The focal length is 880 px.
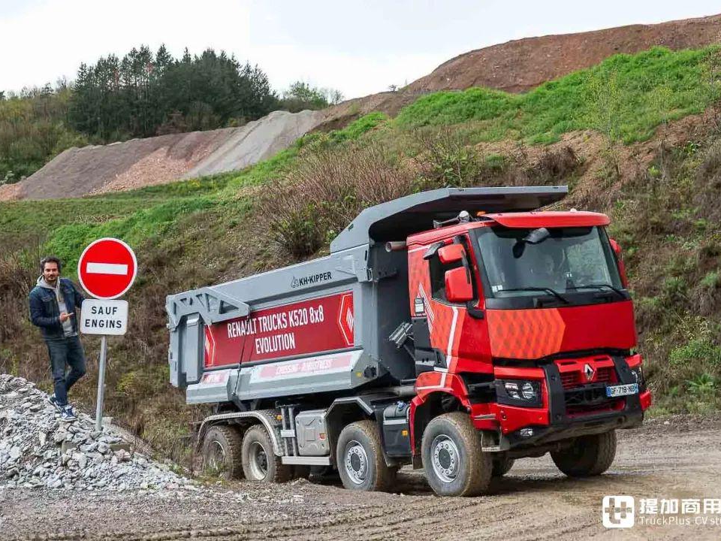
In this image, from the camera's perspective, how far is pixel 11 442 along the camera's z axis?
977 cm

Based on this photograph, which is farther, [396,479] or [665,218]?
[665,218]

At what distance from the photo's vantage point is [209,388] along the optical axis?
12296mm

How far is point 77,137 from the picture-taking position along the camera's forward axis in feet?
252

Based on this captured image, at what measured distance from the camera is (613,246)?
343 inches

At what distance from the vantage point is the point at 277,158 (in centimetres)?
3593

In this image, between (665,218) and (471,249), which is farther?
(665,218)

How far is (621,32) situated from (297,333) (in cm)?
2980

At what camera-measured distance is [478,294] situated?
317 inches

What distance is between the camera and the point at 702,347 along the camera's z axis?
46.6 ft

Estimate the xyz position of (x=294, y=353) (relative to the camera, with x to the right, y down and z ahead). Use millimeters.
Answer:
(-803, 1014, 10749)

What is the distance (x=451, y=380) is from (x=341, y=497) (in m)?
1.51

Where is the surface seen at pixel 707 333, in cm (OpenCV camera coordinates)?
(568, 104, 1446)

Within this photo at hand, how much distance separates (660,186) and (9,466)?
552 inches

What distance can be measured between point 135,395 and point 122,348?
324cm

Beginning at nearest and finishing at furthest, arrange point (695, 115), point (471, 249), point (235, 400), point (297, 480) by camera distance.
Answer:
1. point (471, 249)
2. point (297, 480)
3. point (235, 400)
4. point (695, 115)

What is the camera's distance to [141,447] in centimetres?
1042

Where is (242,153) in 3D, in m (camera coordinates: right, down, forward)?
(-7.49, -7.40, 55.70)

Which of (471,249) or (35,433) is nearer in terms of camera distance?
(471,249)

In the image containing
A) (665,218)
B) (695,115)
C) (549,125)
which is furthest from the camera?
(549,125)

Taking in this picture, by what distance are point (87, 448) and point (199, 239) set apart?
64.0 feet

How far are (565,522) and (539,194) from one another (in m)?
3.98

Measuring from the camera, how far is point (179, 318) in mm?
13172
